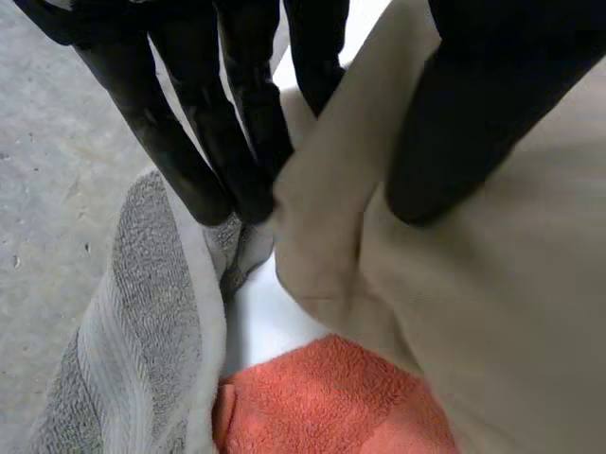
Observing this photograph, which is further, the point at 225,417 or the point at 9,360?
the point at 9,360

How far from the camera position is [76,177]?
1.386ft

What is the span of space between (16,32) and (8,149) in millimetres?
125

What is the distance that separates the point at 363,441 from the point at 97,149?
1.419ft

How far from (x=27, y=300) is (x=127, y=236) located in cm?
24.2

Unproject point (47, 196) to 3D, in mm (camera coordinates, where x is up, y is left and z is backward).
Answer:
(37, 282, -405)

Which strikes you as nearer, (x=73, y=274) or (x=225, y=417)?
(x=225, y=417)

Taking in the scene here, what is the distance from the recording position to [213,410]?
18.7cm

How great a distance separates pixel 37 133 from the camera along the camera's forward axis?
400mm

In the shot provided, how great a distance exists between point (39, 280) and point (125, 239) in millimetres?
234

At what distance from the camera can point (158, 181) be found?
259 millimetres

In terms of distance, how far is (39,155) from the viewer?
0.400 meters

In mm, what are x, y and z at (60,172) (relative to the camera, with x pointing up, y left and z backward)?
(65, 273, -413)

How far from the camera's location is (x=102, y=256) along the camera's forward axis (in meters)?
0.438

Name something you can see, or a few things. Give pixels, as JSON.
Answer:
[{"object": "orange towel", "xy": [331, 402]}, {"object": "grey towel", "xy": [143, 323]}]

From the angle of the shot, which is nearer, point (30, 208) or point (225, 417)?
point (225, 417)

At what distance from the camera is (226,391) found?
0.632 feet

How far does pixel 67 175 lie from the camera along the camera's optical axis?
41.7cm
